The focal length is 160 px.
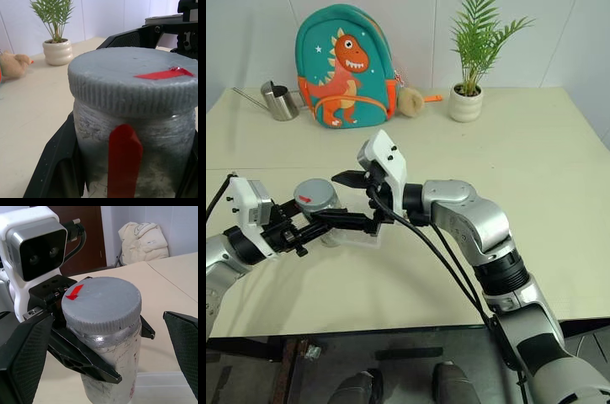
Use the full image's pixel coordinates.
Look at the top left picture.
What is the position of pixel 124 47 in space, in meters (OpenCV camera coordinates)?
(0.013, -0.027, 0.083)

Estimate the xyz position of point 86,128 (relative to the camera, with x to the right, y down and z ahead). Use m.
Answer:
(-0.004, 0.010, 0.059)

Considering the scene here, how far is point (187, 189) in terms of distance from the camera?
2.38 inches

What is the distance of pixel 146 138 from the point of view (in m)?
0.054

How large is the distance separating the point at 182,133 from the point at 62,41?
0.647 meters

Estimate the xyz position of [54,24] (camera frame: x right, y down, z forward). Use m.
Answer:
(-0.153, -0.260, 0.575)

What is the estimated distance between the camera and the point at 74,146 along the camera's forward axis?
0.062 metres

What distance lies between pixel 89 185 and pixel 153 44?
110 mm

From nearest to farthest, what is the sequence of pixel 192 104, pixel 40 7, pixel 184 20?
pixel 192 104, pixel 184 20, pixel 40 7

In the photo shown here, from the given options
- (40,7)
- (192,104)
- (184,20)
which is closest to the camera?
(192,104)

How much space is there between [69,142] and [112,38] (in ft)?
0.250

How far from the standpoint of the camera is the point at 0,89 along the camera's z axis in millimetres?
495

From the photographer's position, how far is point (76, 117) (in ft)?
0.205

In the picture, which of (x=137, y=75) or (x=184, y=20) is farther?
(x=184, y=20)

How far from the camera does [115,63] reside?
0.207ft

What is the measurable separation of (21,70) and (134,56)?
20.78 inches

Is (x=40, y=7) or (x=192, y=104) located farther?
(x=40, y=7)

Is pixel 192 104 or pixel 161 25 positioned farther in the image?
pixel 161 25

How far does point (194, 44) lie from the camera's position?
4.22 inches

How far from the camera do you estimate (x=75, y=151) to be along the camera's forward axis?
0.061m

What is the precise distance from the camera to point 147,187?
59mm
